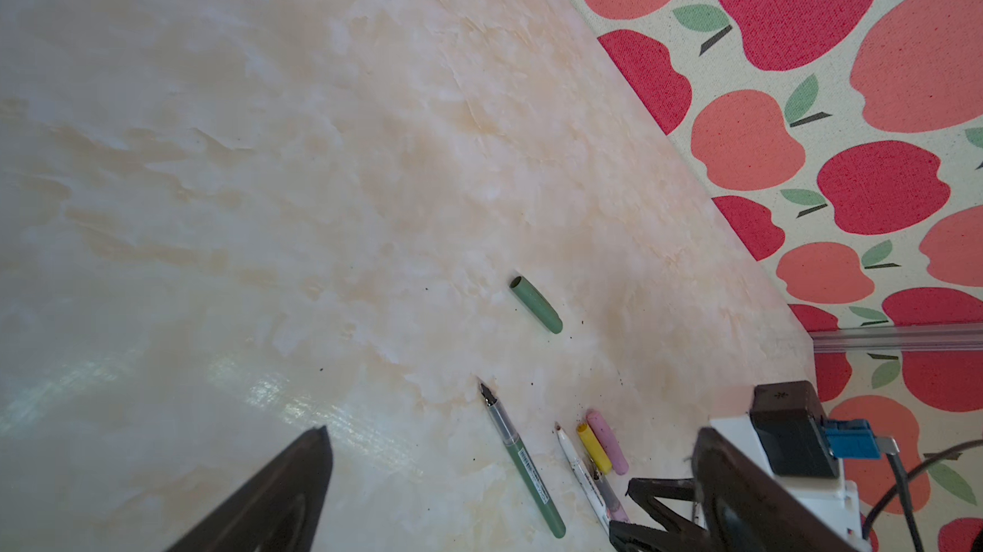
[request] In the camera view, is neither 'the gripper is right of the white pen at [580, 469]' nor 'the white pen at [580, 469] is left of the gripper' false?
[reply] No
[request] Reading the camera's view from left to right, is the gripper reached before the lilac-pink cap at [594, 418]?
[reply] Yes
